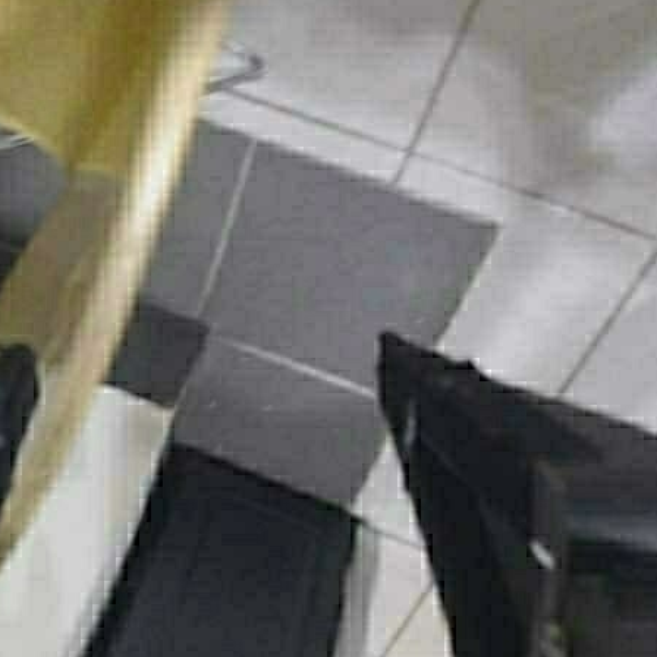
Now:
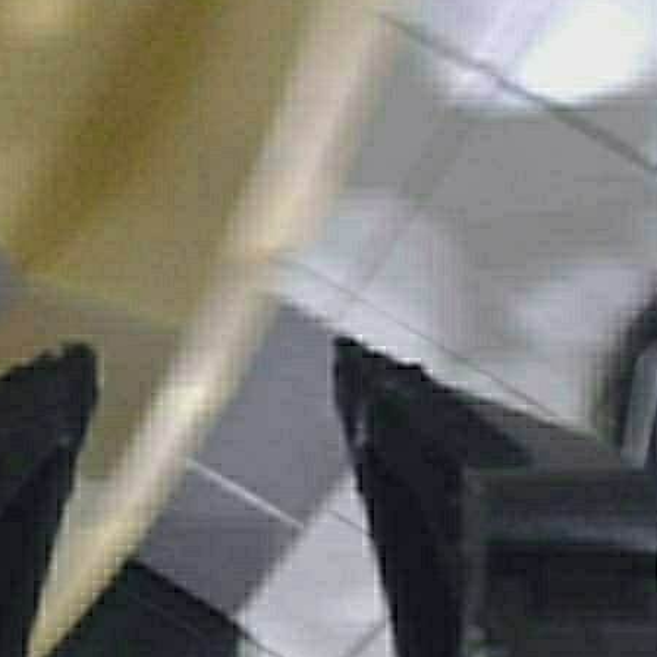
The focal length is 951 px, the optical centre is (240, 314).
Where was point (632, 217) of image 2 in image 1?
out of view
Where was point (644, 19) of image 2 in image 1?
out of view
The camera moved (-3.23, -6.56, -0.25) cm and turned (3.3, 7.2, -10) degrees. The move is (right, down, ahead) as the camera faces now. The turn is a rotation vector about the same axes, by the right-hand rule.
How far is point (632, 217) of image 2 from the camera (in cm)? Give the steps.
In image 1: out of view, so can't triangulate
Depth: about 92.0 cm
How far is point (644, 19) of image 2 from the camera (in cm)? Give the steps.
In image 1: out of view, so can't triangulate
Depth: about 84.1 cm
